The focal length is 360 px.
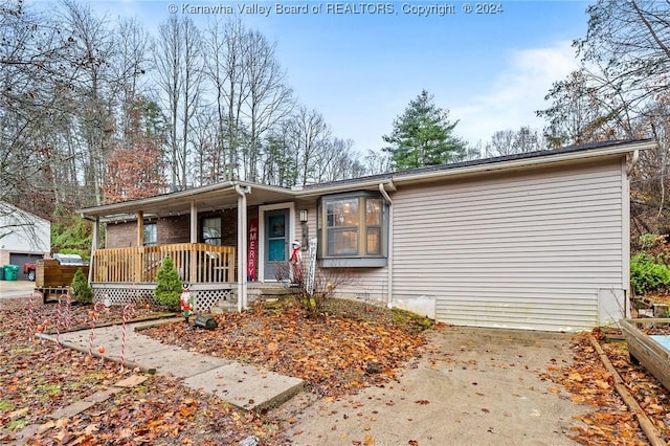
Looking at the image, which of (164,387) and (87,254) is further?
(87,254)

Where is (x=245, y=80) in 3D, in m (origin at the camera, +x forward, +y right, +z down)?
(20.98, -5.24, -8.37)

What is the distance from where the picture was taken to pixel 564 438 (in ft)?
9.98

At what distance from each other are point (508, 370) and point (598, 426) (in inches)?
68.1

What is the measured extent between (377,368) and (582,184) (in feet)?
17.1

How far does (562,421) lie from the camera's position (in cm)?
336

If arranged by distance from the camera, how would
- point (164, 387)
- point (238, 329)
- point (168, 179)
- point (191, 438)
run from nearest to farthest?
point (191, 438)
point (164, 387)
point (238, 329)
point (168, 179)

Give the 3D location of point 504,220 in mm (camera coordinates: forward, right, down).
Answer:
(7402, 3494, -54)

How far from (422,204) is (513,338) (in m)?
3.33

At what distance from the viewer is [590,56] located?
11.9m

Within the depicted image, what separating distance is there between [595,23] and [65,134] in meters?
15.0

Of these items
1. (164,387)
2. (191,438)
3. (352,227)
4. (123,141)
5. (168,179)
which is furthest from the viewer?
(168,179)

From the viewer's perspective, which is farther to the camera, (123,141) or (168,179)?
(168,179)

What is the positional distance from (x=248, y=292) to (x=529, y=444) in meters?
7.13

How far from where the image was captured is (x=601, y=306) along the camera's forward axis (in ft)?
21.1

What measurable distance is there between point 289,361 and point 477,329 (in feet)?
14.3

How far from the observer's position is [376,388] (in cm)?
427

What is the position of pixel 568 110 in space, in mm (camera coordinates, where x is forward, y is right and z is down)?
(13312, 8695, -4182)

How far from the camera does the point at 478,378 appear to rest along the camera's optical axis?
15.1 feet

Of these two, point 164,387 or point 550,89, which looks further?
point 550,89

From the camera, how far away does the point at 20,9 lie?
4426 mm

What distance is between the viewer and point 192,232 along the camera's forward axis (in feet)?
30.2

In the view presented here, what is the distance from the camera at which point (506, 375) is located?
15.4ft
